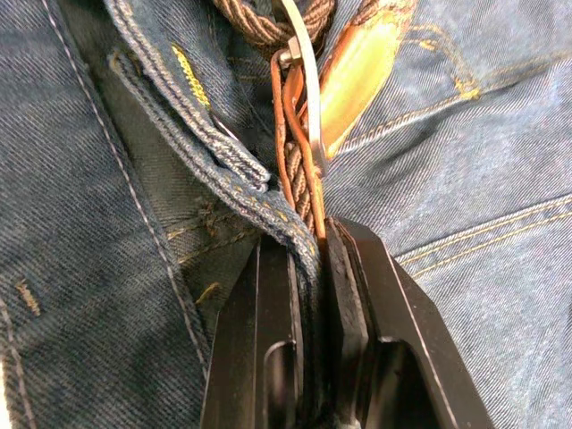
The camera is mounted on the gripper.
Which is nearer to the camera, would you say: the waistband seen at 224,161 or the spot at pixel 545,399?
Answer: The waistband seen at 224,161
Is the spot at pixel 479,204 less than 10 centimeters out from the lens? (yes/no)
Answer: No
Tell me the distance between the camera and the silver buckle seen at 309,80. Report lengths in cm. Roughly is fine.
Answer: 9 centimeters
